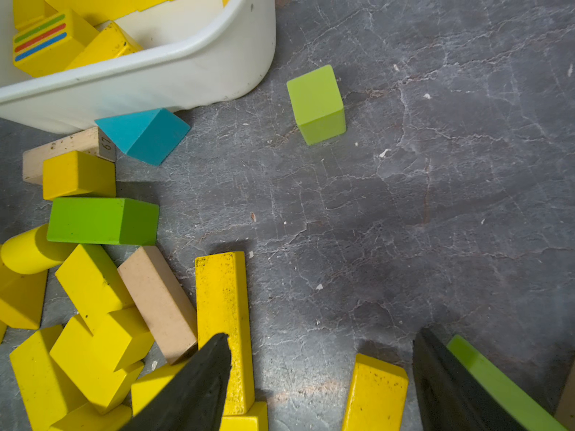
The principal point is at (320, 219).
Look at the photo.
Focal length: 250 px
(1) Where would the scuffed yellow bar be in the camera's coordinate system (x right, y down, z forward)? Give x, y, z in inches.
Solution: 1.3, 3.8, 5.4
